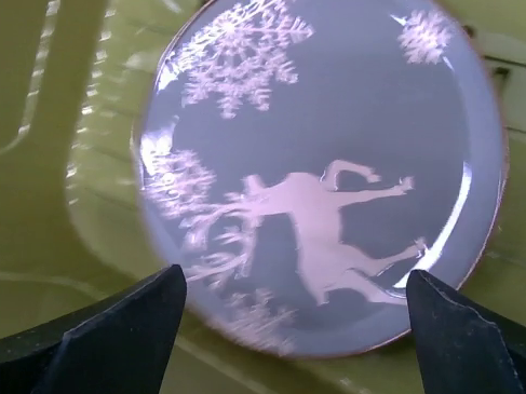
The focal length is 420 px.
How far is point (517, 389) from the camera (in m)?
0.073
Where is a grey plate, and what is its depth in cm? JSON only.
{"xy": [320, 144], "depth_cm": 23.4}
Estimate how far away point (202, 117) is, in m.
0.254
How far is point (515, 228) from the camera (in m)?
0.211
